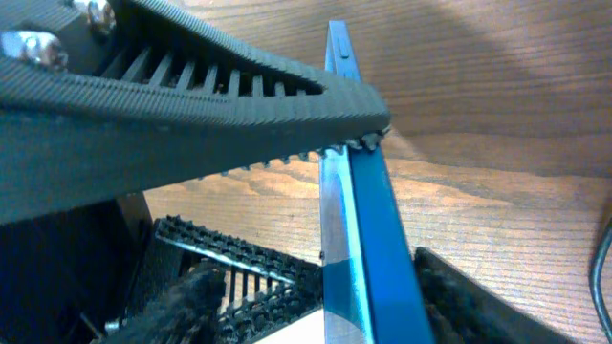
Prompt: What distance is the spot at pixel (333, 124) from the camera at? A rough figure will do.
Response: around 0.06 m

Prompt: Depth reading at the spot at pixel (500, 108)? A rough figure will do.
Response: around 0.22 m

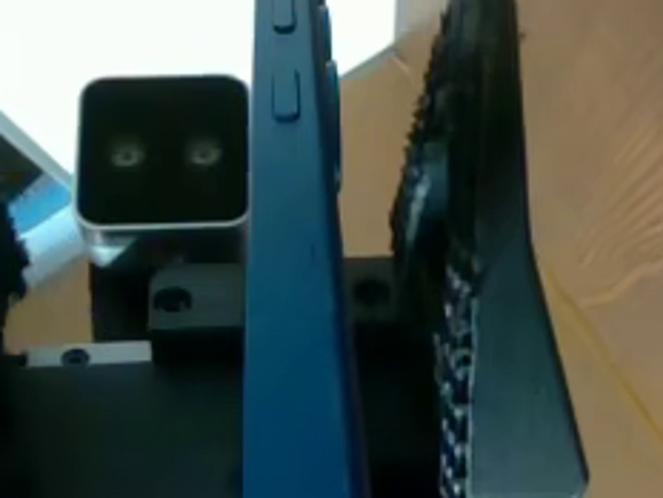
Prompt: What distance is the spot at pixel (601, 324) from the camera at? A rough figure will do.
Response: around 0.89 m

Prompt: Depth reading at the spot at pixel (524, 224)? A rough figure will do.
Response: around 0.13 m

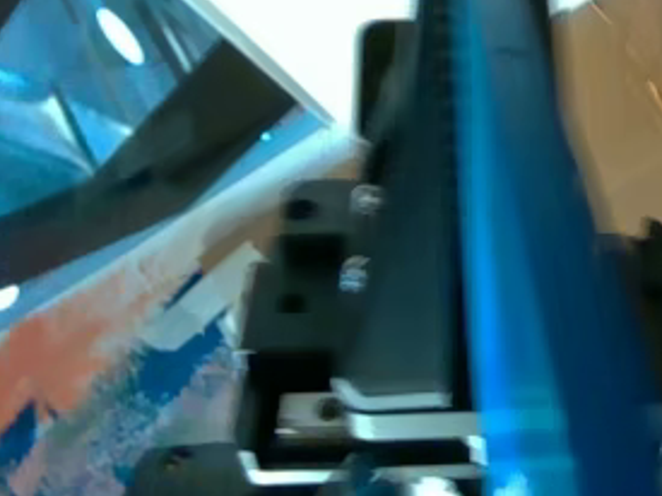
Prompt: What distance is the spot at pixel (451, 326) from the camera at? A rough figure will do.
Response: around 0.13 m

Prompt: Depth reading at the spot at pixel (321, 449)? A rough figure will do.
Response: around 0.16 m

